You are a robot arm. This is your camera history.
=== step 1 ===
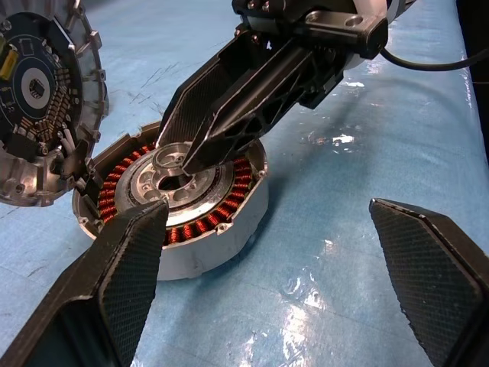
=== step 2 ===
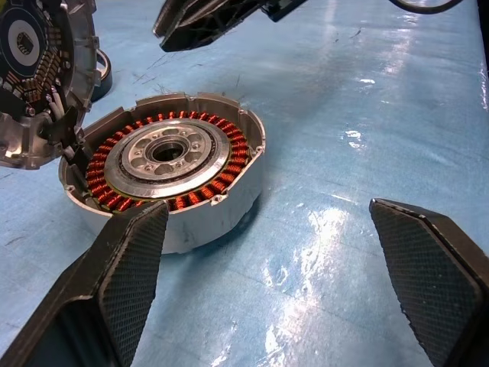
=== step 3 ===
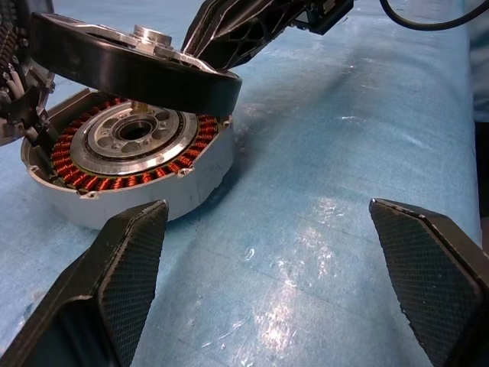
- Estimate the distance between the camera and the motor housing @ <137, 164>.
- about 125 millimeters
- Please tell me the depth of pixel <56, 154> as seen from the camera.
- about 136 millimeters
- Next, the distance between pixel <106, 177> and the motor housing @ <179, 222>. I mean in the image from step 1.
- about 62 millimeters
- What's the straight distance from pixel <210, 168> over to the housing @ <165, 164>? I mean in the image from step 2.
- about 22 millimeters
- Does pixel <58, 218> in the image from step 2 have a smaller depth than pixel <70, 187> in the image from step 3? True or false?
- false
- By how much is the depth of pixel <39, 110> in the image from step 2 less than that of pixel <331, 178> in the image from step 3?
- 35 millimeters
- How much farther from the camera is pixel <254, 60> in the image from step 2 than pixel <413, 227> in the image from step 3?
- 215 millimeters
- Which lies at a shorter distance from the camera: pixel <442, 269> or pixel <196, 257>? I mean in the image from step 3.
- pixel <442, 269>
